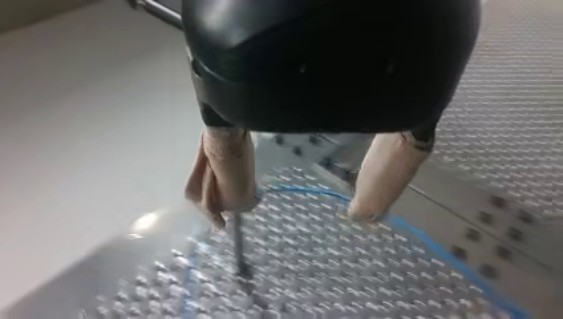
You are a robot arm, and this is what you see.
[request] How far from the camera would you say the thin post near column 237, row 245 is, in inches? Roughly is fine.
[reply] 13 inches
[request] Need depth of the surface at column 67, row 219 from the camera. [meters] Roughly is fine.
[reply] 0.41 meters
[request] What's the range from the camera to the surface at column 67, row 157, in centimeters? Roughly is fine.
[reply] 47 centimeters
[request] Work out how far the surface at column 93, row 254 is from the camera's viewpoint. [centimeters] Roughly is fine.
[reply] 38 centimeters
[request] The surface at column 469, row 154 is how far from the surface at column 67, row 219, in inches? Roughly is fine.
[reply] 18 inches
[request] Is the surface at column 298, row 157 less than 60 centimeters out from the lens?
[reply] yes
